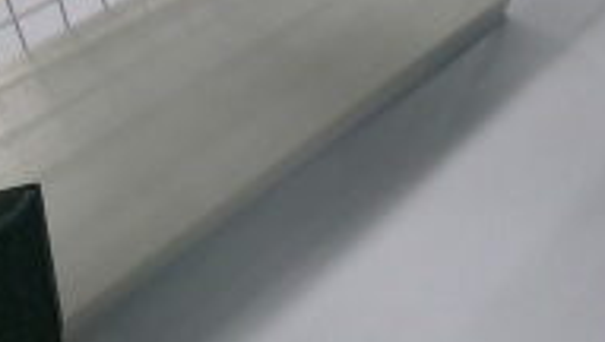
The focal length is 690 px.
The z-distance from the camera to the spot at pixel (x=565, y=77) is 36.8 centimeters.
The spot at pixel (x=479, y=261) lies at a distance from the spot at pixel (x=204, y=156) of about 12.6 centimeters.
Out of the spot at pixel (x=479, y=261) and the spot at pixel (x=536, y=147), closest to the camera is the spot at pixel (x=479, y=261).
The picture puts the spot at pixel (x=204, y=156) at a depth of 30.5 centimeters.
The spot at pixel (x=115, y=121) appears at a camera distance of 32.0 centimeters.
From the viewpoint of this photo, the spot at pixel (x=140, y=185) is 29.3 centimeters away.
